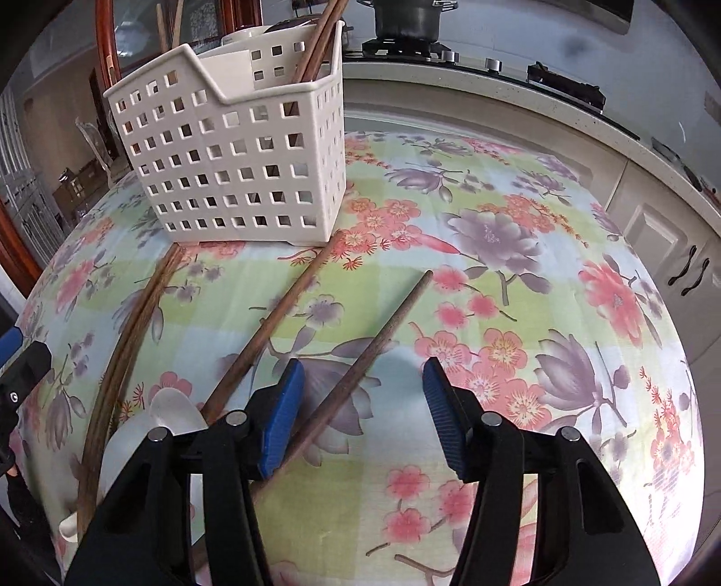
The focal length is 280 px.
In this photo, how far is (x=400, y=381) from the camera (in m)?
0.128

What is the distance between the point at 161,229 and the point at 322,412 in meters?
0.241

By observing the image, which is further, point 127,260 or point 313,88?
point 127,260

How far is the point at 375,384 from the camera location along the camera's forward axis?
0.127 metres

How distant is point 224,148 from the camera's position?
126 mm

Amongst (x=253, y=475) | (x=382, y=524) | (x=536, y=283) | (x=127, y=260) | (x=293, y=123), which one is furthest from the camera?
(x=127, y=260)

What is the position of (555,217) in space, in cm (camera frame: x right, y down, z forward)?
(19.1, -8.0, 21.8)

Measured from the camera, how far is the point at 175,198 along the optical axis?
15.6cm

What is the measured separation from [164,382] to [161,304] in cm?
6.3

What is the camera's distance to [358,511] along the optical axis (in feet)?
0.297

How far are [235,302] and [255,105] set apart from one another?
11.5 centimetres

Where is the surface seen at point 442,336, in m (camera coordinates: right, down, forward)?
(0.043, 0.020, 0.142)

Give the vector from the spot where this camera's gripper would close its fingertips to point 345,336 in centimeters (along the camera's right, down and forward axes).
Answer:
(-1.0, -1.6, 1.5)

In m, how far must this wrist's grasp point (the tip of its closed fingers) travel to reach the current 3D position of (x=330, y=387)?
0.017

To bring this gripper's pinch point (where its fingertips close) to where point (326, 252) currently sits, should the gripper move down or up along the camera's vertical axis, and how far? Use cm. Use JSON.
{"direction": "up", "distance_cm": 6.6}

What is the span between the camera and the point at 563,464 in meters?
0.051

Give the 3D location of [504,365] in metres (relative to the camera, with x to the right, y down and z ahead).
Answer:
(0.075, 0.035, 0.130)

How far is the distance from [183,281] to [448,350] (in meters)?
0.182

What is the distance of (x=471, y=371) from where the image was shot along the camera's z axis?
0.129 m

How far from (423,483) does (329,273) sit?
12.9cm

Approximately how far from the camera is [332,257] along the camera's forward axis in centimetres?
18.1

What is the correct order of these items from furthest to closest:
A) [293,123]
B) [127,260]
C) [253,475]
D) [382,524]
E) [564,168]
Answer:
[564,168] > [127,260] > [293,123] > [382,524] > [253,475]

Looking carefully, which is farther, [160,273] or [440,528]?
[160,273]

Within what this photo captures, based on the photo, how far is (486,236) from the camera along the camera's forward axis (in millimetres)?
194

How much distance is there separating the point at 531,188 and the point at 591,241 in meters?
0.092

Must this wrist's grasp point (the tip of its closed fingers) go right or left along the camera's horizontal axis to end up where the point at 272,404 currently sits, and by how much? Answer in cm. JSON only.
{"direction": "left", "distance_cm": 3.1}

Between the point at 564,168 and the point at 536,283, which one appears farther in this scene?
the point at 564,168
